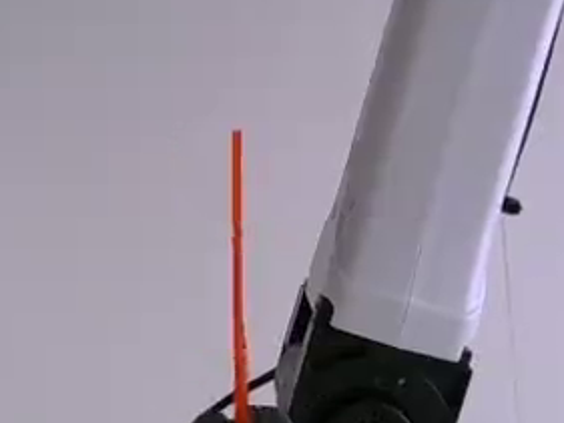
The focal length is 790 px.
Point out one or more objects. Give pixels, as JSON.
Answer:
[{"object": "cable tie", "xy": [237, 257]}]

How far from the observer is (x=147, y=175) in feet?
2.566

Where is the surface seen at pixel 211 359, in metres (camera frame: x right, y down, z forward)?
(-0.073, 0.153, 0.823)

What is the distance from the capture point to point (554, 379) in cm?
84.9

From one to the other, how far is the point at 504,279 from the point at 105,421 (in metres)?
0.440

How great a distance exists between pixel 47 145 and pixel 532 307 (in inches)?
20.55

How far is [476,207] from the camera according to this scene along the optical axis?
0.880ft

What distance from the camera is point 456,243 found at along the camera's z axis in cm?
26.9

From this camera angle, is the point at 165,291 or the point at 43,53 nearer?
the point at 43,53

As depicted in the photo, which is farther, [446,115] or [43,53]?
[43,53]

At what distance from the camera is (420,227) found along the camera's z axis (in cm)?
26.7

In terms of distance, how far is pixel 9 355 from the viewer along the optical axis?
80.7 centimetres

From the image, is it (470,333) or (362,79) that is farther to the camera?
(362,79)

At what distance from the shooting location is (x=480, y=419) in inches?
33.52

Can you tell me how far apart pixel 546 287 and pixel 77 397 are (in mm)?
499

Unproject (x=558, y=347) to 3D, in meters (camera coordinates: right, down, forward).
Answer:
(0.287, 0.141, 0.842)

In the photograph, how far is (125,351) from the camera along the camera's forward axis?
2.675ft

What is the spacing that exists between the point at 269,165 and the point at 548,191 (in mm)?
284
